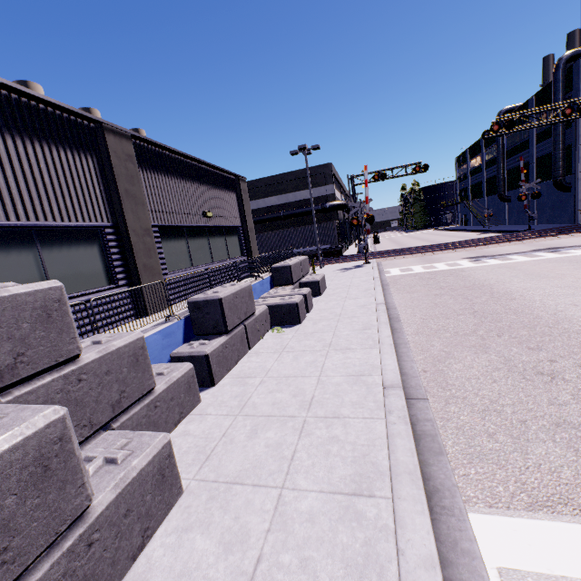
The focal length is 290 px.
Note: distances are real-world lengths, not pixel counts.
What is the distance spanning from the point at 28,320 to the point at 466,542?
492 centimetres

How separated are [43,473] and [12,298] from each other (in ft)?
5.89

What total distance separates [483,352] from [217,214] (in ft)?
35.5

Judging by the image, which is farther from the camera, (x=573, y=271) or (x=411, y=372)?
(x=573, y=271)

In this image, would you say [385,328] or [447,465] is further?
[385,328]

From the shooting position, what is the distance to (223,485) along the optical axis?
3.65 meters

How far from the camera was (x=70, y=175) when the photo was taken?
21.3 feet

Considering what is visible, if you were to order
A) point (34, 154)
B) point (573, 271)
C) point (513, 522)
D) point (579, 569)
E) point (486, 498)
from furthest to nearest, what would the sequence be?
point (573, 271) > point (34, 154) > point (486, 498) > point (513, 522) > point (579, 569)

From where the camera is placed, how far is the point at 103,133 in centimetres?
724

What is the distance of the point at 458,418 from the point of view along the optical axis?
14.9 ft

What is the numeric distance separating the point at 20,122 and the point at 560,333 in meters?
12.5

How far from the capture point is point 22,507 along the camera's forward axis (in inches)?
81.0

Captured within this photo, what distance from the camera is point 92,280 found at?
689cm

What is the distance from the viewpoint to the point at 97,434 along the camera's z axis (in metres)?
3.73

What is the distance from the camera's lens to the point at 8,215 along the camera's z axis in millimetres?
5309

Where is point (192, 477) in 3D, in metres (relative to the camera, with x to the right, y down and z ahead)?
(-1.30, 2.48, 3.86)

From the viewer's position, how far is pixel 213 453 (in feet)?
13.9

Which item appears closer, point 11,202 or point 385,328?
point 11,202

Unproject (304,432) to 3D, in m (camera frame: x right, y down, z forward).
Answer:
(0.21, 2.15, 4.39)

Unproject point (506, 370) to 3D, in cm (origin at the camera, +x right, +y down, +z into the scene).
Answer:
(421, 157, 568)

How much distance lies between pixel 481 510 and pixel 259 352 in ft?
18.6

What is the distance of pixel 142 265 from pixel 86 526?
6.59m

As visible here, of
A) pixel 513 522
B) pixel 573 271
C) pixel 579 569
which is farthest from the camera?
pixel 573 271
